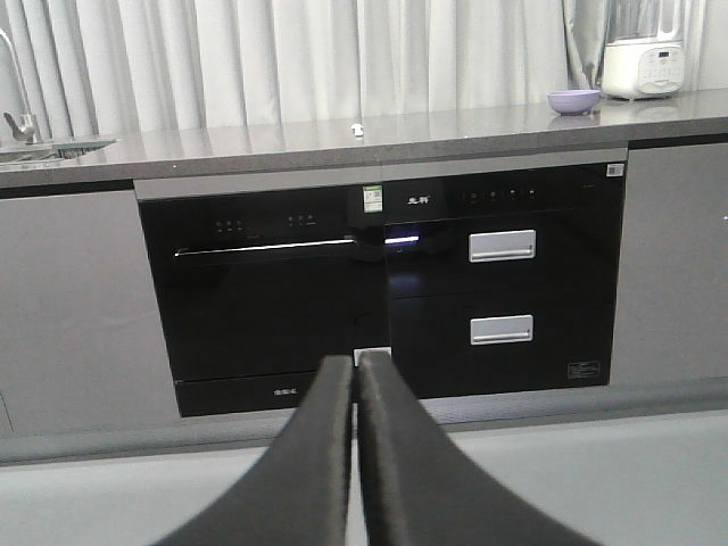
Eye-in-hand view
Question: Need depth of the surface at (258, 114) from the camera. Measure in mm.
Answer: 1851mm.

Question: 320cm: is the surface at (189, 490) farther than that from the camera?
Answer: No.

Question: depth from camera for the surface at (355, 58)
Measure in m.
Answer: 1.799m.

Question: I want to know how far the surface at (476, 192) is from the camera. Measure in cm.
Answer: 132.0cm.

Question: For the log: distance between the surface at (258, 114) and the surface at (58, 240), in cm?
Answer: 75.8cm.

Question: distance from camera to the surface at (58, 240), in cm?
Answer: 135.4cm.

